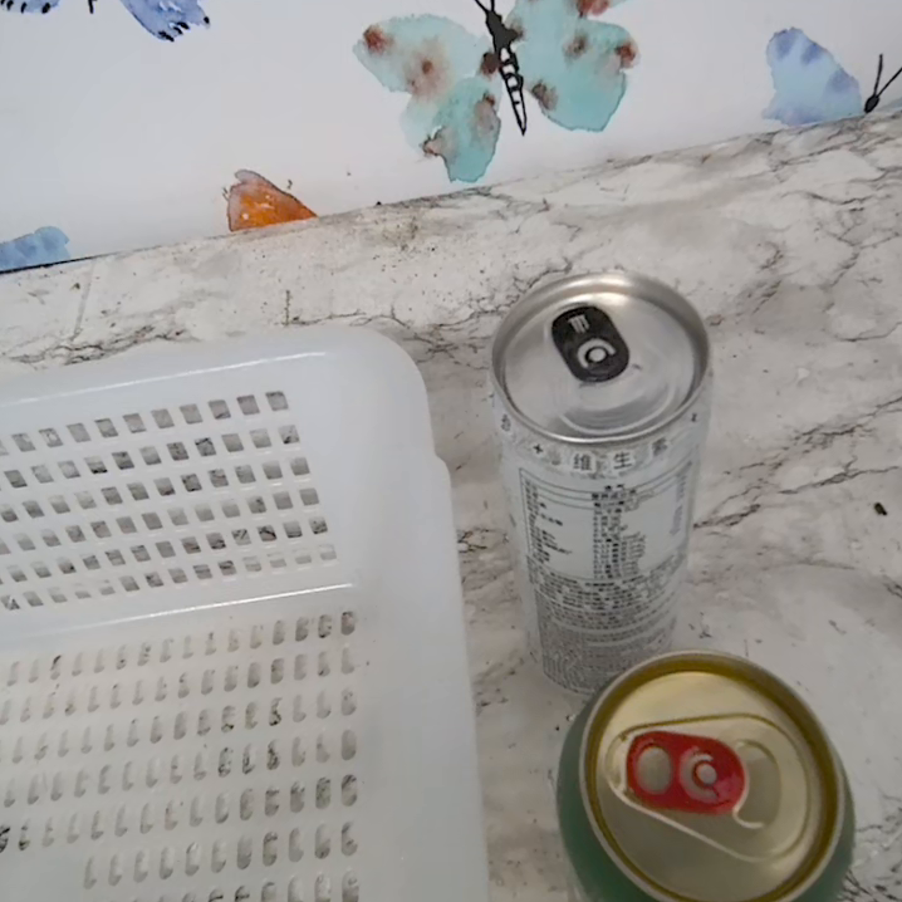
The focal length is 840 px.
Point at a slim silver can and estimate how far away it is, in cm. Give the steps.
Location: (599, 491)
Edge pixels: (506, 491), (700, 475)
Span in the image = √((700 - 506)² + (491 - 475)²) = 195 px
Actual span ≈ 4.9 cm
Depth = focal length × actual span / span in the image = 840 × 4.9 / 195 = 21.1 cm
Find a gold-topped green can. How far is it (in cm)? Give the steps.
Location: (702, 805)
Edge pixels: (566, 850), (850, 805)
Span in the image = √((850 - 566)² + (850 - 805)²) = 288 px
Actual span ≈ 5.9 cm
Depth = focal length × actual span / span in the image = 840 × 5.9 / 288 = 17.2 cm
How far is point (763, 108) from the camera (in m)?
0.47
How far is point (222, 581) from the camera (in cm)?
34.6
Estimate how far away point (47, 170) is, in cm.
48.9
